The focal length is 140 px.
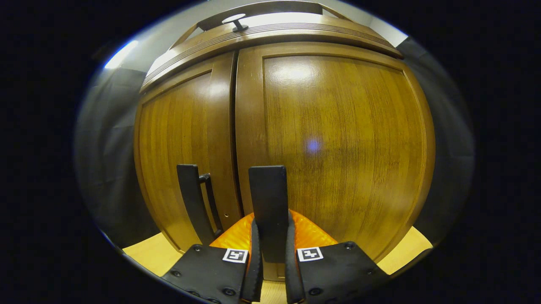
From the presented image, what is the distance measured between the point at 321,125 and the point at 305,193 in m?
0.09

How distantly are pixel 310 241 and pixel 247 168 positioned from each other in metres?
0.11

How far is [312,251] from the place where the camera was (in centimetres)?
5.8

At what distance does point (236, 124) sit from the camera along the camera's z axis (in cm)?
14.8

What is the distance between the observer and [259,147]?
0.15m

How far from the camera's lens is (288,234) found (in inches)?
3.50

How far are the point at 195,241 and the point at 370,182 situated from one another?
0.33 m

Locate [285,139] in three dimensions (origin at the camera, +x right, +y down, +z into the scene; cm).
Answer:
(1.6, -1.9, 14.2)

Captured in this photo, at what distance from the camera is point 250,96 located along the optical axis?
5.56 inches

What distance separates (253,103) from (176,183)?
7.59 inches

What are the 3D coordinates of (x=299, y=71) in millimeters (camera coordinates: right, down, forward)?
(34, -114, 130)

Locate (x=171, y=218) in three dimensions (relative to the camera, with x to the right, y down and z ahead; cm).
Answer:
(-21.7, 15.6, 20.2)

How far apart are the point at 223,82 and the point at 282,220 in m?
0.19

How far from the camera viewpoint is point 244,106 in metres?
0.14

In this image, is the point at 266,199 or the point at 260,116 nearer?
the point at 266,199

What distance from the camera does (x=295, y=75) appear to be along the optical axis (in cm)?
13.2

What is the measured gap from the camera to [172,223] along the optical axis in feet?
0.67

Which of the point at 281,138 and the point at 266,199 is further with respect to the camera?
the point at 281,138

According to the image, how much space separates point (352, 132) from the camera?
126 mm

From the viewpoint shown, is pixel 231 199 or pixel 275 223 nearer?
pixel 275 223

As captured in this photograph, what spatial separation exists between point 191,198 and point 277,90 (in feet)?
0.56
